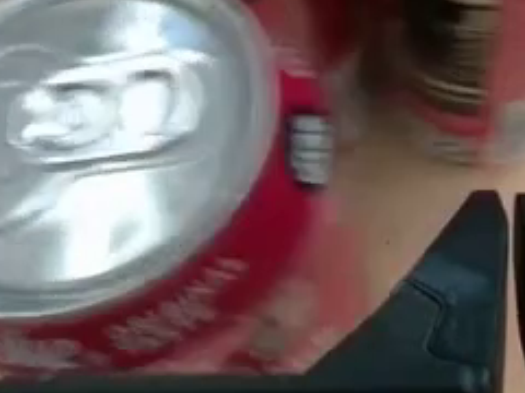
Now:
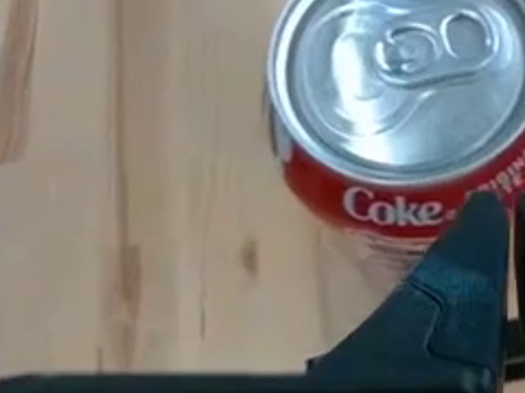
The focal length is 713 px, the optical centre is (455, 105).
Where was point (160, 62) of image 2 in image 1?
hidden
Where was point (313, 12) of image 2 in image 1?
out of view
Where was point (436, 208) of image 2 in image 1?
[68, 348]
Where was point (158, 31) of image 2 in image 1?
hidden
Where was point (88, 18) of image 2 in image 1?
out of view
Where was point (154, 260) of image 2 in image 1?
out of view
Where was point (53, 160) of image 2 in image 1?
out of view
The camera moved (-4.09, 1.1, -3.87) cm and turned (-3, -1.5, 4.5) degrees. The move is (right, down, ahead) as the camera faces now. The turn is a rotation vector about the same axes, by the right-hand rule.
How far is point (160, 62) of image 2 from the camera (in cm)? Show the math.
In image 1: hidden, so can't triangulate
Estimated depth ≈ 44.4 cm
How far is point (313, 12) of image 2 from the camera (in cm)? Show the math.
In image 1: out of view, so can't triangulate
Estimated depth ≈ 14.2 cm
